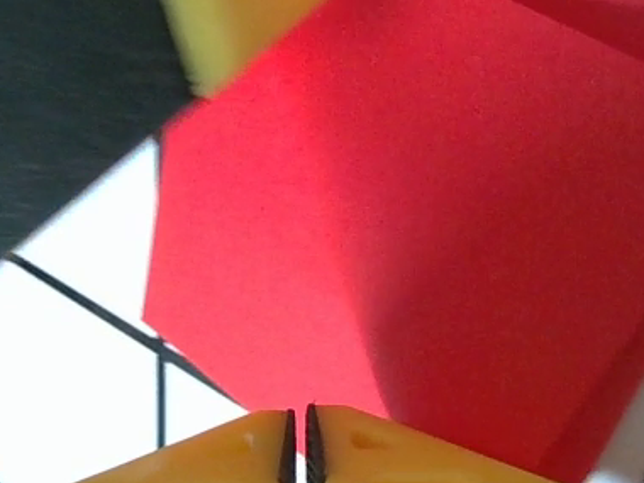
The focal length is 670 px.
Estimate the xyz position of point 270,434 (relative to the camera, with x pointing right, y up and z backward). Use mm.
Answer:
(-6, -23, -81)

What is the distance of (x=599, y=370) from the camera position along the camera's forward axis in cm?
9.1

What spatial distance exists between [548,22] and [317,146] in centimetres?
4.1

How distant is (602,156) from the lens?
83mm

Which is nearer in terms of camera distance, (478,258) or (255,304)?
(478,258)

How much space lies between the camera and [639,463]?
93mm

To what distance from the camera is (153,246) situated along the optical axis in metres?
0.145

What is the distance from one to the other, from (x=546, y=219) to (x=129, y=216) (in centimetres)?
9.3

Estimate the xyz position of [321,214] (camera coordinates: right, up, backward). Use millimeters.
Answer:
(0, 5, -113)

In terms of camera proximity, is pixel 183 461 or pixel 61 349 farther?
pixel 61 349

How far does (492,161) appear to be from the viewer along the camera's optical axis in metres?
0.092

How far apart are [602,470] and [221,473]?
0.055 meters

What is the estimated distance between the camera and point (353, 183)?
10.8 cm

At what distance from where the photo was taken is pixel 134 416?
0.558ft

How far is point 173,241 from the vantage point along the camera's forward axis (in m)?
0.141

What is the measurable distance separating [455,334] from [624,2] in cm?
5.2

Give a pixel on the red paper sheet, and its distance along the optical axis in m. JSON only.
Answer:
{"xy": [475, 204], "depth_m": 0.095}
